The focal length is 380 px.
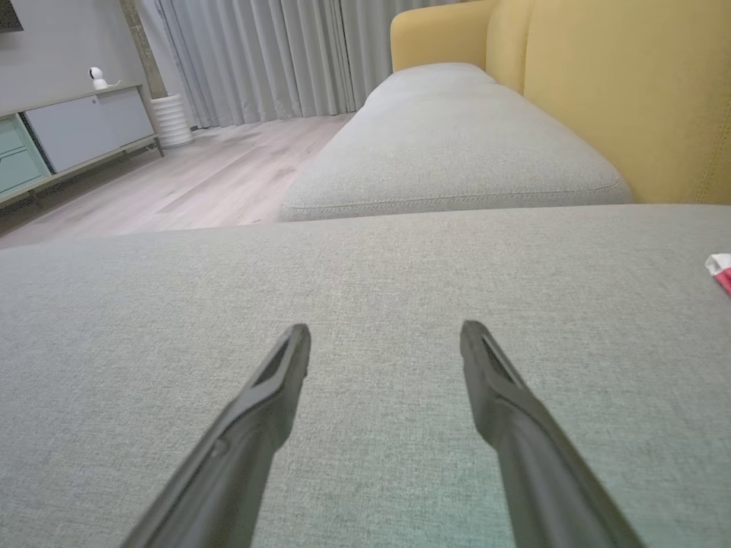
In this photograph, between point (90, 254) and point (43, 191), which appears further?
point (43, 191)

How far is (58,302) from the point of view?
322 millimetres

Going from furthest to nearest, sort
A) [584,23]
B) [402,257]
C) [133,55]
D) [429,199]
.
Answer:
[133,55] > [584,23] > [429,199] > [402,257]

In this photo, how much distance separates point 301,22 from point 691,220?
3686 mm

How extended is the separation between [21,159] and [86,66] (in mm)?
1155

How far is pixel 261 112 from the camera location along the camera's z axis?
12.096ft

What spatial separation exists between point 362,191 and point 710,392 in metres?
0.495

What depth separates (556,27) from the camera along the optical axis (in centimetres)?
100.6

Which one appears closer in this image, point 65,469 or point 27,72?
point 65,469

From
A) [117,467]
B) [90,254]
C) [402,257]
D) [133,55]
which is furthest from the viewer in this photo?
[133,55]

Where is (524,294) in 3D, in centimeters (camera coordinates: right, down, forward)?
(10.4, 1.4, 24.1)

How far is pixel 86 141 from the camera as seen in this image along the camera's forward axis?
2251 mm

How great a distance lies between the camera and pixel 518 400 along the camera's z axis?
7.7cm

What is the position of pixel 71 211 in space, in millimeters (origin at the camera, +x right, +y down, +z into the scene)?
(-1518, -323, 1988)

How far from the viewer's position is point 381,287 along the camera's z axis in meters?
0.268

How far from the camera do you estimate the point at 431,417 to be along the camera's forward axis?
0.173 m

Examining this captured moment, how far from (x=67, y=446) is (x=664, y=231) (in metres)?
0.445

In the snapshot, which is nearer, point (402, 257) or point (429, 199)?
point (402, 257)

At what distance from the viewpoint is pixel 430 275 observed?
0.276m

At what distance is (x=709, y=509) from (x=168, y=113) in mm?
3576

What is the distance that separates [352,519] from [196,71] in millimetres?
4239

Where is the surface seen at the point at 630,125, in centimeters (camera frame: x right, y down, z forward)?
(42.6, -23.9, 59.8)

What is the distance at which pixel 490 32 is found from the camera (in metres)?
2.192
